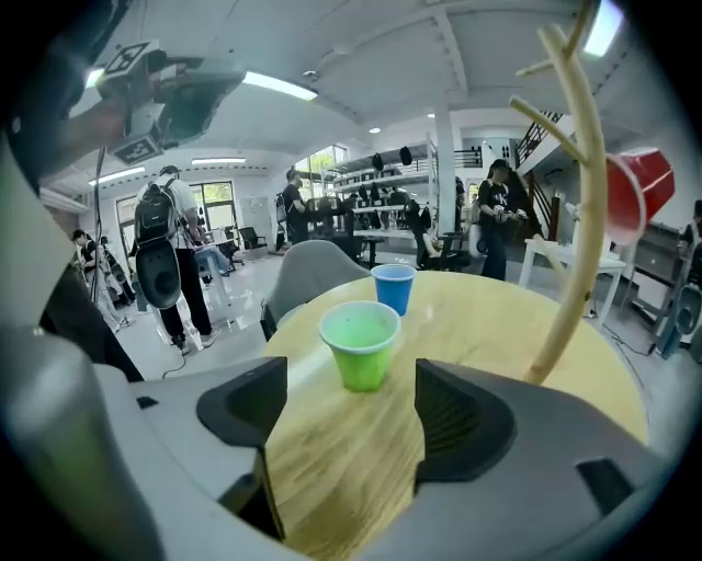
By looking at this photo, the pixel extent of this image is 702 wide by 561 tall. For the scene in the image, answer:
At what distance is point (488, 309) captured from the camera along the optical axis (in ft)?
0.862

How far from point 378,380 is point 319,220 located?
1.403m

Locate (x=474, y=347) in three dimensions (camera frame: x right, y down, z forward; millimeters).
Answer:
(177, 98, 192)

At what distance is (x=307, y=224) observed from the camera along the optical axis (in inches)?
55.16

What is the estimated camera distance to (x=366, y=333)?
0.178 meters

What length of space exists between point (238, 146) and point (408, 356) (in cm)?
458.3

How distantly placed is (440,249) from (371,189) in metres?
1.420

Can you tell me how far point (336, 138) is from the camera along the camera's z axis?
308.6cm

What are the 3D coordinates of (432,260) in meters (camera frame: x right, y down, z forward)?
(0.916, -0.197, 1.696)

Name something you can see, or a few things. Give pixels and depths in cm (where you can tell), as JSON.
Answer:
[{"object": "mug tree", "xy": [592, 208]}, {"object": "green cup", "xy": [359, 342], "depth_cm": 18.1}, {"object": "blue cup", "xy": [394, 288], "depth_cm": 24.7}]

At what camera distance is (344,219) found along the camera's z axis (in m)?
1.422

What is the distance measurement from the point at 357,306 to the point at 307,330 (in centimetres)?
14.1

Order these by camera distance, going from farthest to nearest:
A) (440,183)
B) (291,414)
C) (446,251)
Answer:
(440,183) → (446,251) → (291,414)

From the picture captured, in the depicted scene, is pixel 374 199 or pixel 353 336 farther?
pixel 374 199

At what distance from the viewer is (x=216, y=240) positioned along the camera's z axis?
3089 millimetres

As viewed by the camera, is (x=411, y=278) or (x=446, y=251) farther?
(x=446, y=251)

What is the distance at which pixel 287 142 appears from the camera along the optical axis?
3.251 metres

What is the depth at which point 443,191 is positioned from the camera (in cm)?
215.3
